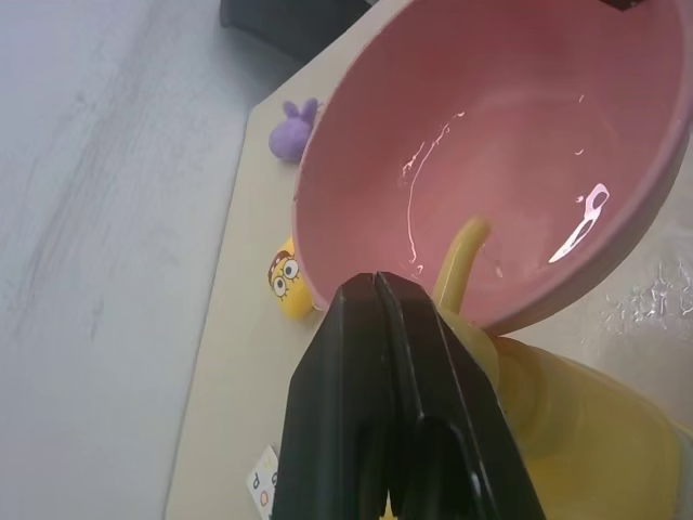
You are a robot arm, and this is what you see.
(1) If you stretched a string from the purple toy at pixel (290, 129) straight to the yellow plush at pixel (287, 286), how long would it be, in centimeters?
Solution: 28.3 cm
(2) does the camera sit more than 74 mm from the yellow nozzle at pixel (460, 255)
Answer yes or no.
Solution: yes
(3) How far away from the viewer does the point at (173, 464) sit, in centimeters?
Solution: 60.3 cm
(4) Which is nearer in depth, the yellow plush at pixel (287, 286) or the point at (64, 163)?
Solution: the yellow plush at pixel (287, 286)
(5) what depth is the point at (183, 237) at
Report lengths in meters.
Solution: 0.707 m
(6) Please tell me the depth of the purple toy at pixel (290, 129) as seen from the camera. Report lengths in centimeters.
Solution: 61.4 cm
